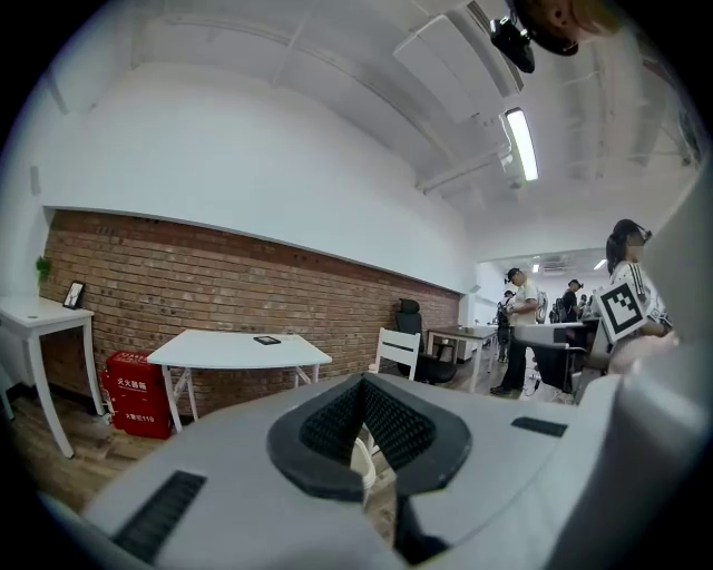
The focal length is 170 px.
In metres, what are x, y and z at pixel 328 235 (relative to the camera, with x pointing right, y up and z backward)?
(-0.250, 0.418, -1.312)

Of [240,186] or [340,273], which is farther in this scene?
[340,273]

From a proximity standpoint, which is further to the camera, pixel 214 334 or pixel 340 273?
pixel 340 273

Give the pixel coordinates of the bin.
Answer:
(362,467)

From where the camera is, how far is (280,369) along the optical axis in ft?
3.783

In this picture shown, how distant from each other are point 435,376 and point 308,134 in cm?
247.6

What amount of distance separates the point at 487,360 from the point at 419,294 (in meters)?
2.499

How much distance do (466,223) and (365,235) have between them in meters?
2.973

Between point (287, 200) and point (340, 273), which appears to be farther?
point (340, 273)

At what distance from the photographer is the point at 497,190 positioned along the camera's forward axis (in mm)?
2252

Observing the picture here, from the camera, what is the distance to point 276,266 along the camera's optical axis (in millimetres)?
1192

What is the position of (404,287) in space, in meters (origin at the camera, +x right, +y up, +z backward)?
(0.572, -0.011, -2.046)

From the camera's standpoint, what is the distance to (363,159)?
1.571 metres

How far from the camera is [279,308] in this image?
118.9 cm

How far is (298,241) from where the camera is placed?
45.90 inches

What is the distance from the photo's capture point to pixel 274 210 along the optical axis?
1.060 metres

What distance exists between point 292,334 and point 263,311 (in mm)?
273

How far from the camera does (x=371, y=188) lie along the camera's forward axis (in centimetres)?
161.7
